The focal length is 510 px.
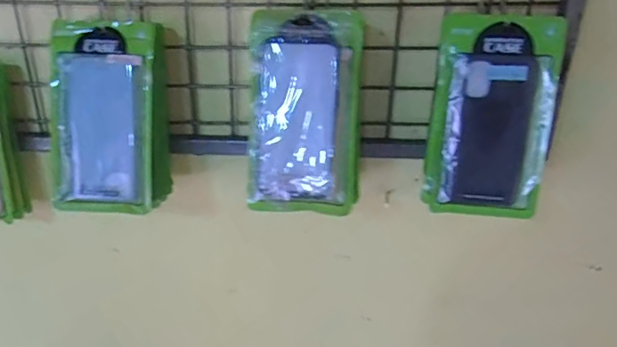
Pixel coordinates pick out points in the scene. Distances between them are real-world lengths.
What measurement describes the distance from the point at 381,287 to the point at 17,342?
25.03 inches

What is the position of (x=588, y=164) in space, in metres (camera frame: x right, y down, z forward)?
(0.358, -0.012, 0.673)

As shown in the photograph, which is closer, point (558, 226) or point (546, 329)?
point (558, 226)

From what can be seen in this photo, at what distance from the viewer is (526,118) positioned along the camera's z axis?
540mm

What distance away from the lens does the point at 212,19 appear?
1.924ft

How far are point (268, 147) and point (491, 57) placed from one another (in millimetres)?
243

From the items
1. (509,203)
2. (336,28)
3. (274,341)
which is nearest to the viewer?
(336,28)

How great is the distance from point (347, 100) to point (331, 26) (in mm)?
75

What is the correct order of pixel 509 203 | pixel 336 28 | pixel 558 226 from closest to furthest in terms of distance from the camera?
pixel 336 28
pixel 509 203
pixel 558 226

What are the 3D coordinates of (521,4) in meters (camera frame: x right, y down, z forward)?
(0.236, -0.189, 0.574)

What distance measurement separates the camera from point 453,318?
2.976ft

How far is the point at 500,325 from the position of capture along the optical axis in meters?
0.90

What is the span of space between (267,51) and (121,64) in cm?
16.1

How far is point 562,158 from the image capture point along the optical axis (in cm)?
68.7

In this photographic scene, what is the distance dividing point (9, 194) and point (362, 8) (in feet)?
1.65

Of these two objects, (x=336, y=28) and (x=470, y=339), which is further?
(x=470, y=339)

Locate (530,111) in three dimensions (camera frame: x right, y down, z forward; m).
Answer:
(0.228, -0.064, 0.537)

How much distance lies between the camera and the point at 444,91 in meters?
0.54

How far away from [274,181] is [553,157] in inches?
15.74

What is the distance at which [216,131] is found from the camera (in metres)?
0.65

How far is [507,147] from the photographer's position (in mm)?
549

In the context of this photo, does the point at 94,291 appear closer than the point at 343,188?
No

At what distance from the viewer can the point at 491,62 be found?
0.52 m
